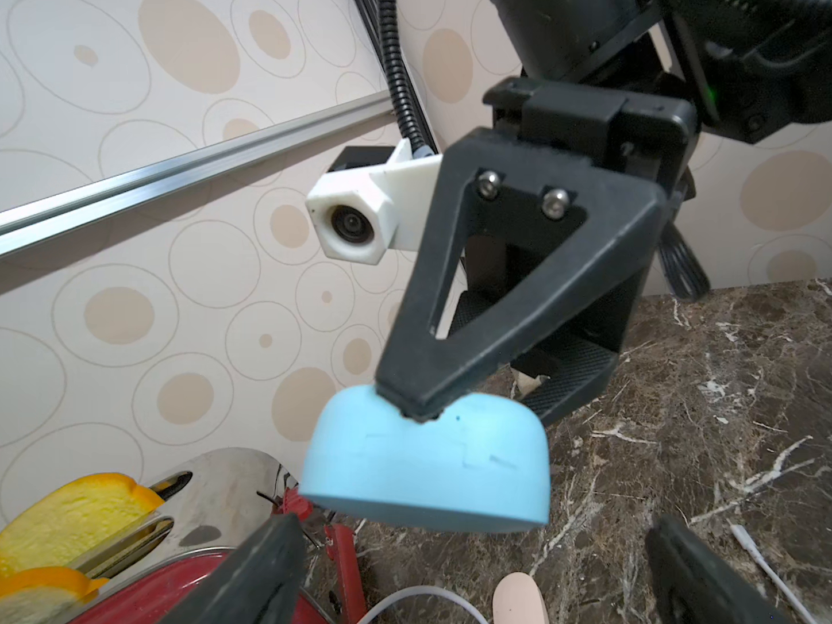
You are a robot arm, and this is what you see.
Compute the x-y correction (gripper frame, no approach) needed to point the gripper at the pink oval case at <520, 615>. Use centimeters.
right 3.7 centimeters, down 23.9 centimeters
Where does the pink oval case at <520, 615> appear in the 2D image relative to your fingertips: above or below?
below
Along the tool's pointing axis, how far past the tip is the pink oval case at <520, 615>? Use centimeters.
10.5 centimeters
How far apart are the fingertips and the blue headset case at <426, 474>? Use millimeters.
27 millimeters
